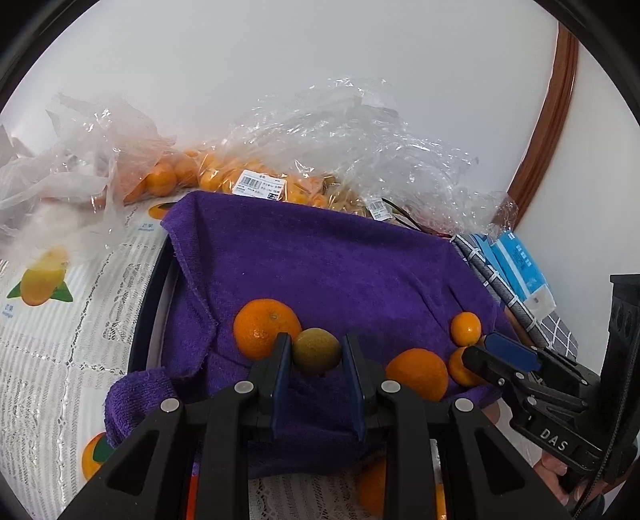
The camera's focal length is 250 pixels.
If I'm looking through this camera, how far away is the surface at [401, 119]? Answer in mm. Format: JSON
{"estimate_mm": 343}

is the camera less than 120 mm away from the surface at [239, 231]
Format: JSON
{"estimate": false}

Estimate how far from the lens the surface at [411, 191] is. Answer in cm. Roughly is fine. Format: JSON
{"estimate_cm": 38}

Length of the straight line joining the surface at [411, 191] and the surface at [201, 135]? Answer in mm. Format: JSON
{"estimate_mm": 350}

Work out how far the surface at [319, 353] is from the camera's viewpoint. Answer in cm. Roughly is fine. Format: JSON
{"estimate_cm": 11}

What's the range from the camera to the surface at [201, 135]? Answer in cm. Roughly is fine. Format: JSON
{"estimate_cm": 29}

